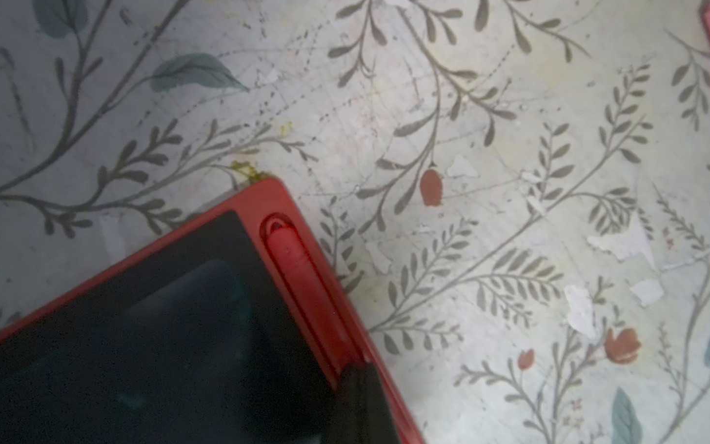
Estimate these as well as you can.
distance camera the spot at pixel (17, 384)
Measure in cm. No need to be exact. 10
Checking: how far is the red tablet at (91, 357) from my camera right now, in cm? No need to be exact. 10
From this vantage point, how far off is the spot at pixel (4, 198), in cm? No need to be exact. 9
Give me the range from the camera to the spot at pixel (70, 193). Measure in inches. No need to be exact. 4
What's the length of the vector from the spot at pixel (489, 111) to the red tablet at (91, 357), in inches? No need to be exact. 5
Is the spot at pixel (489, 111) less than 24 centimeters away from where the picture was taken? Yes.
